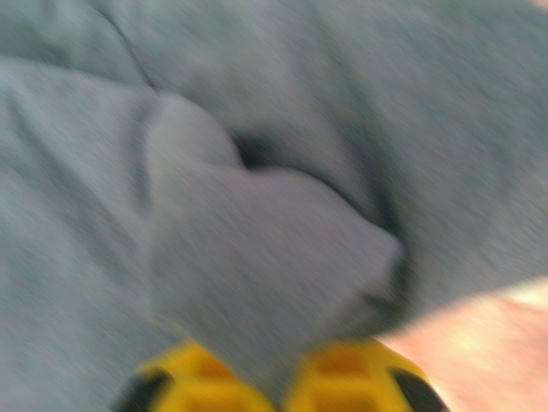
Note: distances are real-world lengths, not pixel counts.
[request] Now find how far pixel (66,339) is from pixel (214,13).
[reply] 0.143 m
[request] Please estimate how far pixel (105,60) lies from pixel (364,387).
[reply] 0.157 m
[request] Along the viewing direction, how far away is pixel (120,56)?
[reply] 0.145 m
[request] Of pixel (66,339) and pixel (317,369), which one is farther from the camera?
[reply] pixel (66,339)
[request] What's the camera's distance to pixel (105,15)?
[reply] 0.144 m
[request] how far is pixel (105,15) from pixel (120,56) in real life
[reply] 0.019 m
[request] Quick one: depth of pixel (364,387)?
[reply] 0.059 m
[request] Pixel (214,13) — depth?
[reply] 0.134 m
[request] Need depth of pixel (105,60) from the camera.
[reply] 0.144 m
